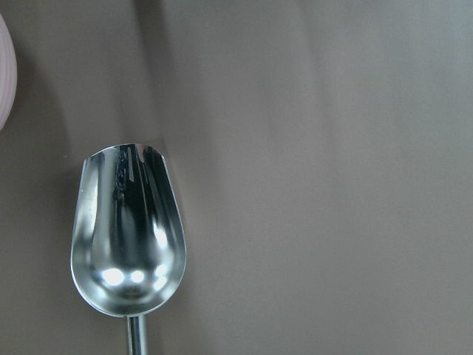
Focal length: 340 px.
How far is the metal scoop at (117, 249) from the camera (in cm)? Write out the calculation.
Actual size: about 9.6 cm
Endpoints: (71, 249), (185, 249)
Size in pixels = 185 - 71 = 114 px
Distance from the camera = focal length * actual size / size in pixels = 340 * 9.6 / 114 = 28.6 cm
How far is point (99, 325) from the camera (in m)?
0.333
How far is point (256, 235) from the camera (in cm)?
33.3
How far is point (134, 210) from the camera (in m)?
0.296
